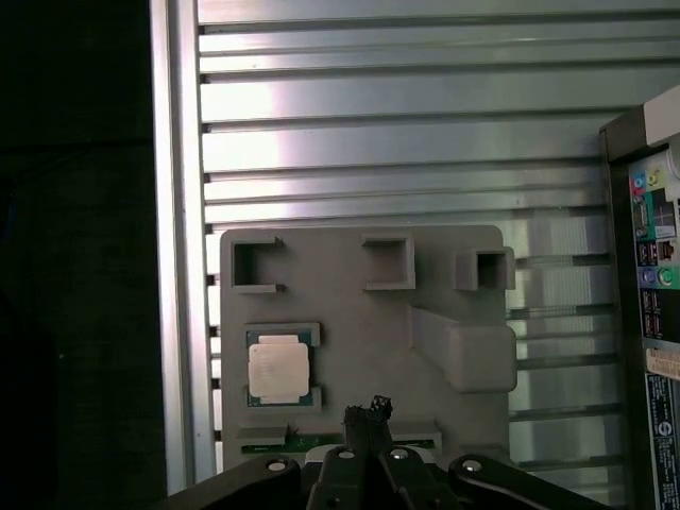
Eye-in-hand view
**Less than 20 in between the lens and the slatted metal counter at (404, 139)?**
Yes

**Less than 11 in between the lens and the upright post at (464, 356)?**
Yes

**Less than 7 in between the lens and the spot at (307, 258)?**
No

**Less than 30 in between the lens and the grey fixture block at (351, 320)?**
Yes

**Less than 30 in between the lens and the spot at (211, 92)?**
Yes

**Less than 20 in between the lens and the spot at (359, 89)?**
Yes

